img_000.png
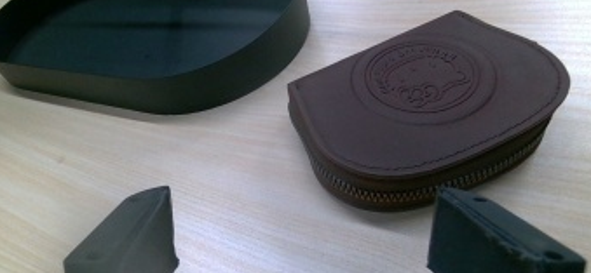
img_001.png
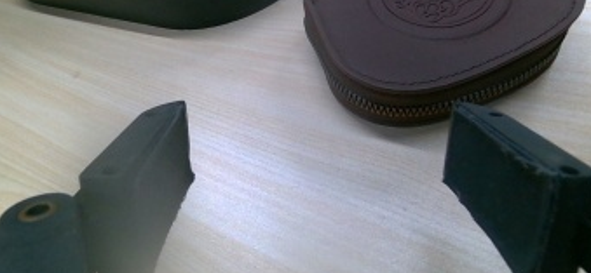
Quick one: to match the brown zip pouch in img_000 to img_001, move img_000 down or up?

up

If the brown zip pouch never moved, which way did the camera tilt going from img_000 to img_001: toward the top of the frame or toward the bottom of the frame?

toward the bottom of the frame

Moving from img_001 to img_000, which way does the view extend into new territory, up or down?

up

